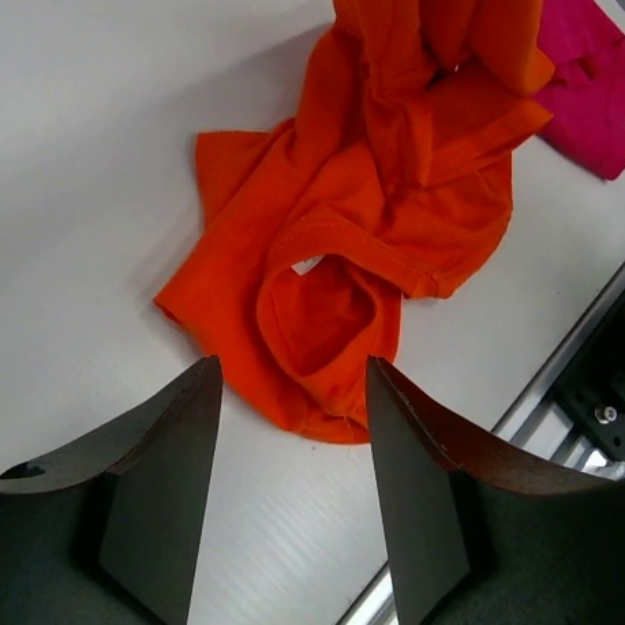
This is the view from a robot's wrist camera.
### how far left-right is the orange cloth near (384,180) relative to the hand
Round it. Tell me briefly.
That's 5 centimeters right.

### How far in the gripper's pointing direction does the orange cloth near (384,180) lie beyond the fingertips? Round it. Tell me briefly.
That'd be 19 centimeters.

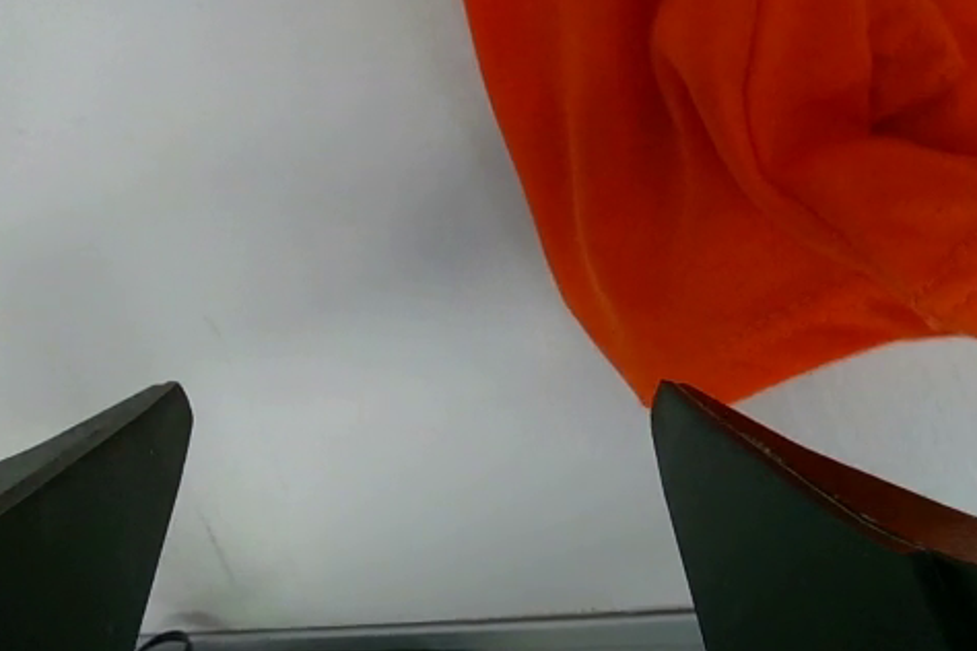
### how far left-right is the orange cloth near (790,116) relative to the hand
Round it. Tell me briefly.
That's 7 centimeters right.

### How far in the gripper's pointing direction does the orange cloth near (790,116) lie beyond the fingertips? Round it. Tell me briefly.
That'd be 5 centimeters.

